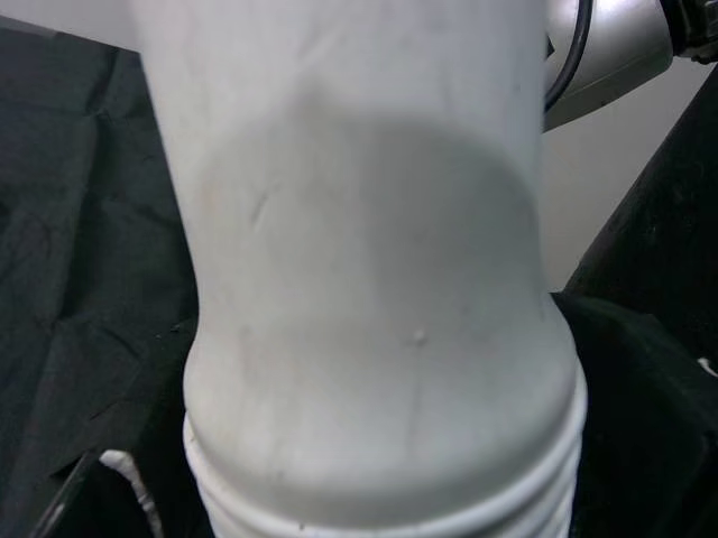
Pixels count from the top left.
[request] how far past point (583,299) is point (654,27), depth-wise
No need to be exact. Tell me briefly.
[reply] Roughly 12 cm.
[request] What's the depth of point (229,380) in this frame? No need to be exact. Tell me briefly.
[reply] 6 cm or so.
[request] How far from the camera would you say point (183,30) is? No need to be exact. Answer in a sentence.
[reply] I'd say 5 cm.
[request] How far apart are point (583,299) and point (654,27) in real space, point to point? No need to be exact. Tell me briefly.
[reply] Straight line: 18 cm.
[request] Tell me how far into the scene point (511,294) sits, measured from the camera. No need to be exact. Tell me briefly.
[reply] Around 6 cm.
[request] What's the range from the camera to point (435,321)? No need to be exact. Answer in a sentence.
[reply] The depth is 6 cm.
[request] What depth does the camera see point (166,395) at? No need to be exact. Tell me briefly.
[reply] Estimated at 6 cm.
